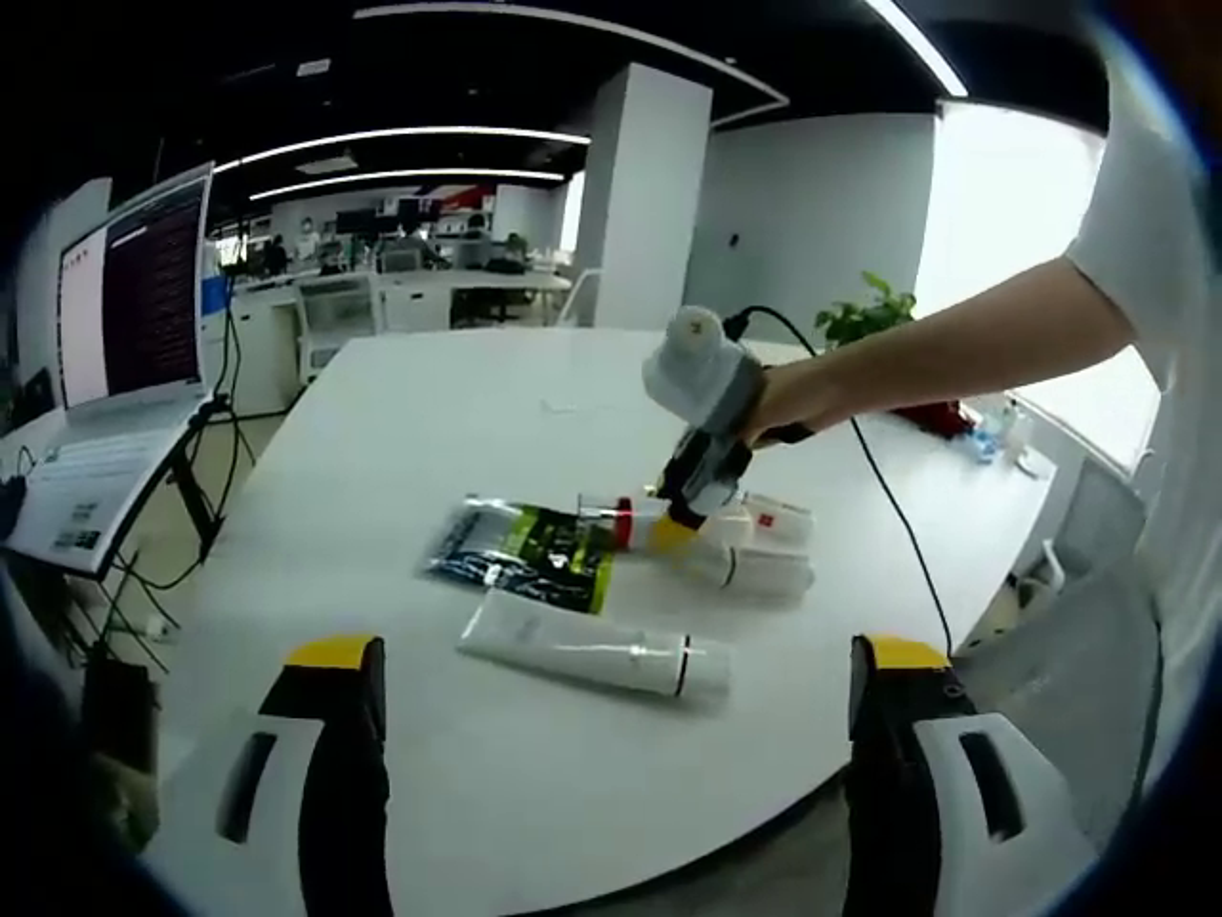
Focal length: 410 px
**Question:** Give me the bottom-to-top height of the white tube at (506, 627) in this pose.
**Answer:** It stands 1.2 inches high.

